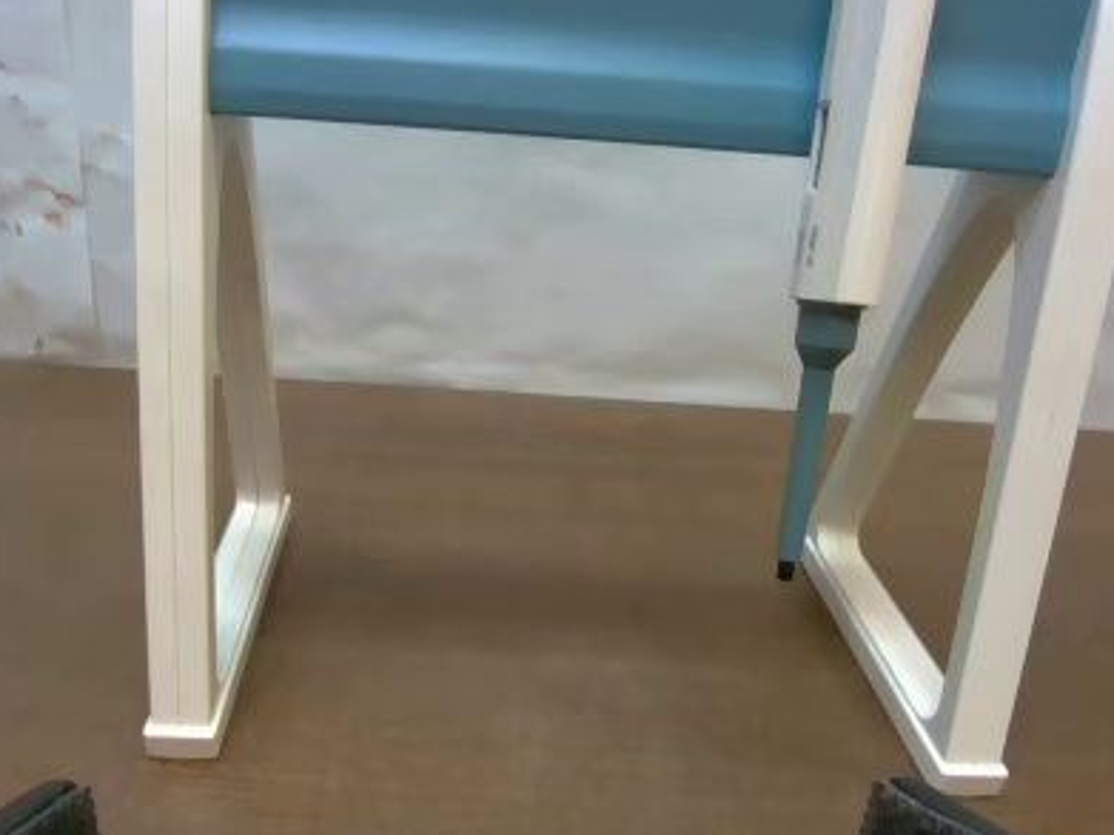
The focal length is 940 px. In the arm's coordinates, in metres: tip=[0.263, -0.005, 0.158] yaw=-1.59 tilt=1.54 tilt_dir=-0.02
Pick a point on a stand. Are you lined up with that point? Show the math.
Stand: at (186, 414)
Where the gripper would land if it went straight down: below the picture
Offset right in the picture: about -0.093 m
Offset up in the picture: about 0.197 m
Picture right, in the arm's axes = (cos(yaw), sin(yaw)) = (cos(-1.59), sin(-1.59)) = (-0.019, -1.000)
Picture up, in the arm's axes = (-sin(yaw), cos(yaw)) = (1.000, -0.019)
Move = offset right * picture right + offset up * picture up = -0.093 * (-0.019, -1.000) + 0.197 * (1.000, -0.019) = (0.199, 0.089) m
Goal = tip + move = (0.263, -0.005) + (0.199, 0.089) = (0.462, 0.084) m
Distance to move = sqrt(0.199^2 + 0.089^2) = 0.218 m
Lined up (within 0.02 m)? 0.218 >= 0.02, so no
